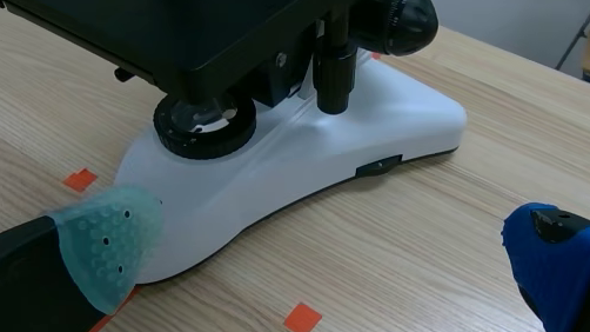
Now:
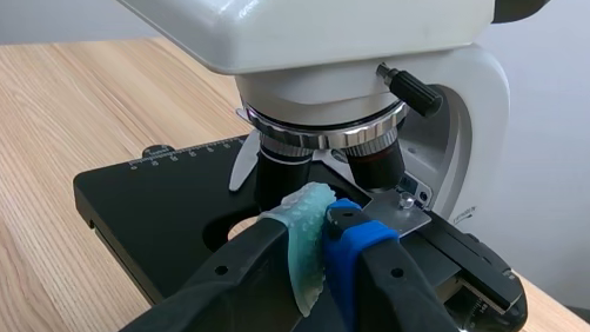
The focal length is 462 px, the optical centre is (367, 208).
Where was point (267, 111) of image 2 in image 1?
out of view
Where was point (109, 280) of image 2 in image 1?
[64, 121]
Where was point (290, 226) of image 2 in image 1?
out of view
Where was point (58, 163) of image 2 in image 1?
out of view
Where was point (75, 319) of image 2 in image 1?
[47, 157]
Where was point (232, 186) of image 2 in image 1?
out of view
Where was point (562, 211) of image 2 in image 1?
out of view
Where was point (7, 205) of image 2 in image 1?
out of view
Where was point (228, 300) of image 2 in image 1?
on the gripper
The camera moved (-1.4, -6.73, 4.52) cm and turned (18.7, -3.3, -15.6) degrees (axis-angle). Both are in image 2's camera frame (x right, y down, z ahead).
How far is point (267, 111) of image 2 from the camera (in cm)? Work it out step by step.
Match in image 1: out of view, so can't triangulate
Depth by eye ≈ 15.7 cm
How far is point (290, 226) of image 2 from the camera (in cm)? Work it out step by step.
Match in image 1: out of view, so can't triangulate
Depth by eye ≈ 11.1 cm
